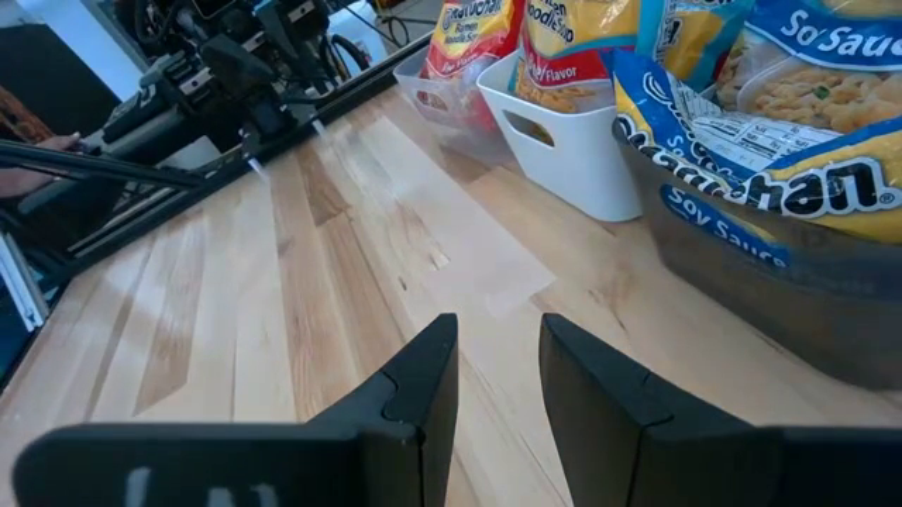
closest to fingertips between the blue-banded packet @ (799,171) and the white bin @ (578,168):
the blue-banded packet
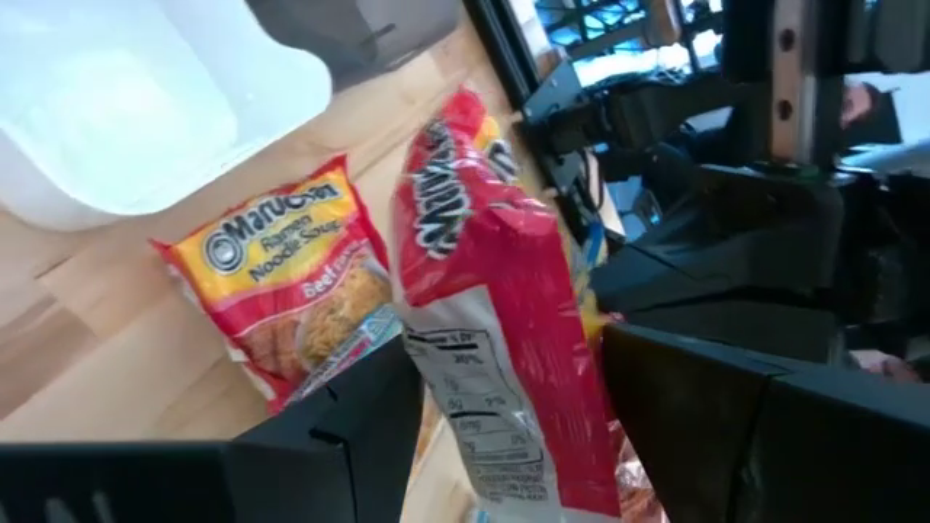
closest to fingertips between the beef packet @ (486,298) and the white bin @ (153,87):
the beef packet
